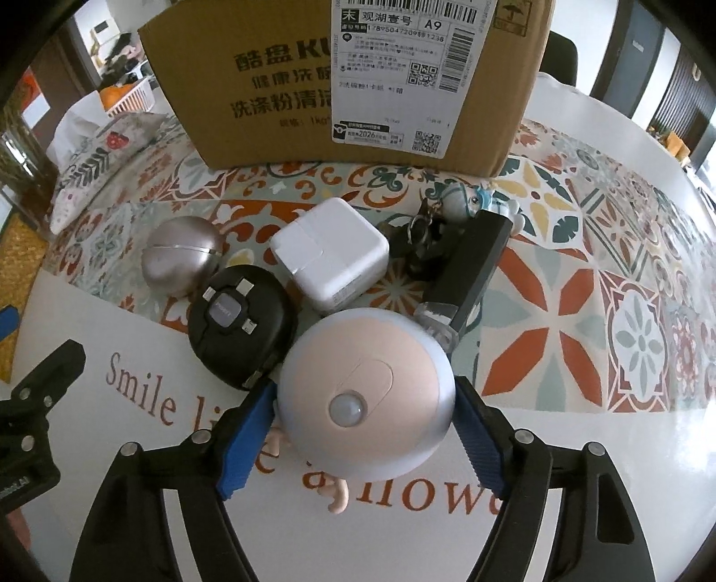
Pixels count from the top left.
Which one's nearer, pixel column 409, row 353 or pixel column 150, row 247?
Pixel column 409, row 353

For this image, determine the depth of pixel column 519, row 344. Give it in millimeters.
127 millimeters

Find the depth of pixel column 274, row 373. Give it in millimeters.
122 millimeters

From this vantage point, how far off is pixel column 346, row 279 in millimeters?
116 millimeters

